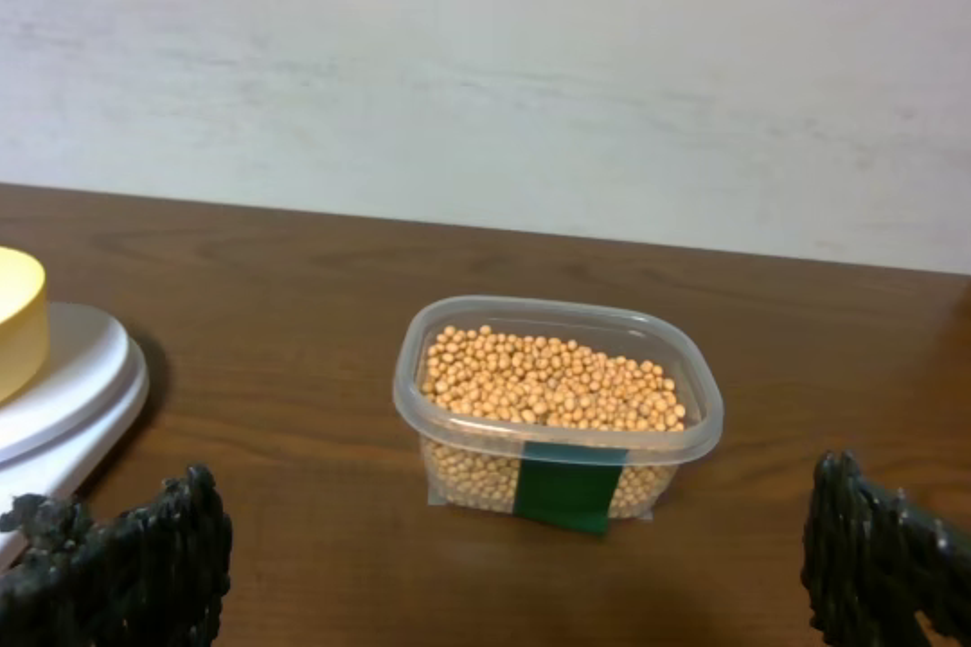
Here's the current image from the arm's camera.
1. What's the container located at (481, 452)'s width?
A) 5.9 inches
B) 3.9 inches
A
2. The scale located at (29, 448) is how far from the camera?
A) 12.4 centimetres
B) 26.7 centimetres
B
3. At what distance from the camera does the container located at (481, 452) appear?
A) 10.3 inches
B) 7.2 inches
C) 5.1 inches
A
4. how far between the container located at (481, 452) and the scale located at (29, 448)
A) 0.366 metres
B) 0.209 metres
B
